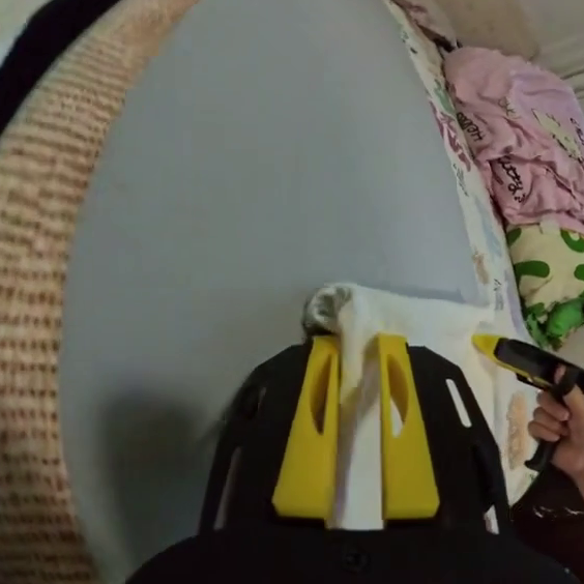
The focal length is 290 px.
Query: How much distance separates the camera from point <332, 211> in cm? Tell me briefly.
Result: Depth: 26 cm.
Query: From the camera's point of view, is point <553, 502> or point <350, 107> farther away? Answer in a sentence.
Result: My answer is point <553, 502>.
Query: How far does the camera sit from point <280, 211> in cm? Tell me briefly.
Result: Estimated at 22 cm.
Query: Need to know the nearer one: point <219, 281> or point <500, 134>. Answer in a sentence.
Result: Point <219, 281> is nearer.
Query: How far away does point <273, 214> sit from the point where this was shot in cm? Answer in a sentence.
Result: I'd estimate 21 cm.
